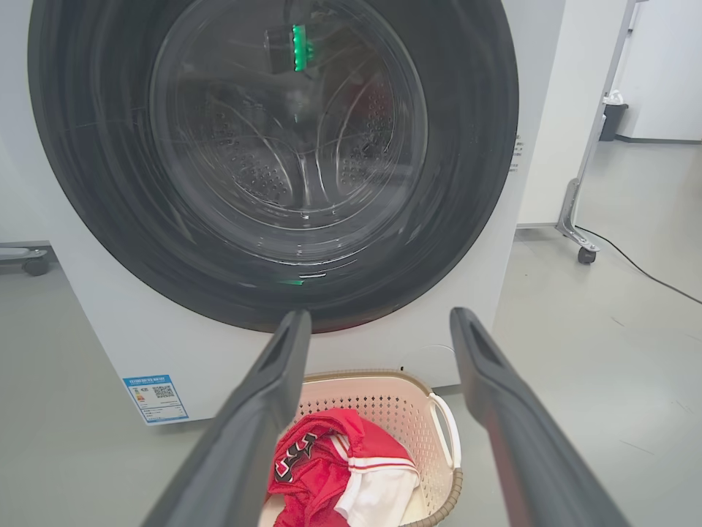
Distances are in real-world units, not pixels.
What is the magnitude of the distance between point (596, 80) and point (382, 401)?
1099 mm

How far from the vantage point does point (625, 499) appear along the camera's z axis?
21.00 inches

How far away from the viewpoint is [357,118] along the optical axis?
0.429 meters

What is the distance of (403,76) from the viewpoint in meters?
0.395

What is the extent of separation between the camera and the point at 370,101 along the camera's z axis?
0.418 meters

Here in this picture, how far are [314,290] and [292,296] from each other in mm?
29

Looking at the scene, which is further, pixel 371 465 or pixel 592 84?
pixel 592 84

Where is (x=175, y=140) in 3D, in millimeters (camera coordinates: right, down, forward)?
(-199, -140, 422)

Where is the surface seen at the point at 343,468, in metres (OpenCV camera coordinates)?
(-0.010, 0.278, 0.471)

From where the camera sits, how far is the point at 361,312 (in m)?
0.483

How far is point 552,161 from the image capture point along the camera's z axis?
111.2cm

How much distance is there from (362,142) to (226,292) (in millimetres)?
254

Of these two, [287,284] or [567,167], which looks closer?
[287,284]

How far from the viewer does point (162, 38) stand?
1.229ft

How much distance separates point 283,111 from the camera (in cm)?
42.8

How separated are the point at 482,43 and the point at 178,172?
1.180ft

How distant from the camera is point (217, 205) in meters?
0.458

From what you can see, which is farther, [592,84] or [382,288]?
[592,84]

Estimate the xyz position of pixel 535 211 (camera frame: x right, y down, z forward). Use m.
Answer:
(0.641, -0.180, 1.206)

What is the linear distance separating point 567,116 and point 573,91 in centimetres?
6.9

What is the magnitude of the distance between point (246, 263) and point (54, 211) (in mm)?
226
